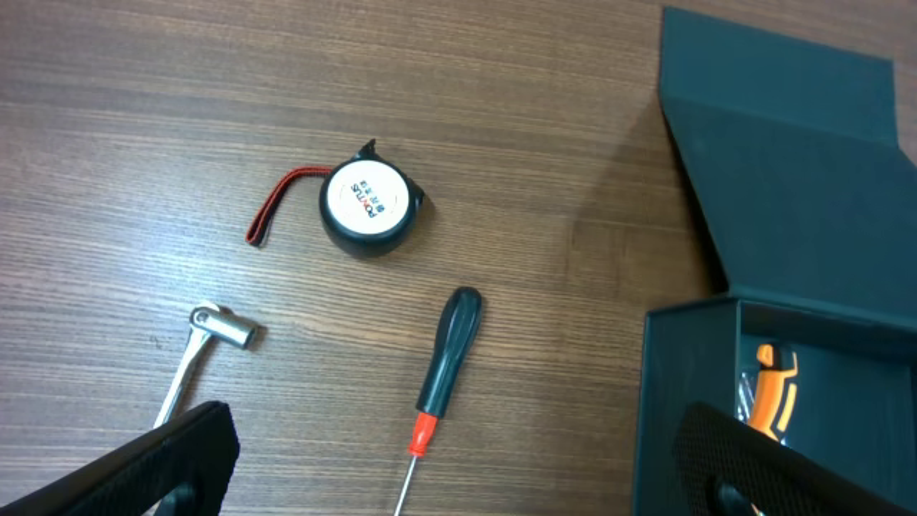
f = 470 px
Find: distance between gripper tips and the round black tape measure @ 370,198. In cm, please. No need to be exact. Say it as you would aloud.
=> Eighteen centimetres.
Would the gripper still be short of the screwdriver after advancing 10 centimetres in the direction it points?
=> Yes.
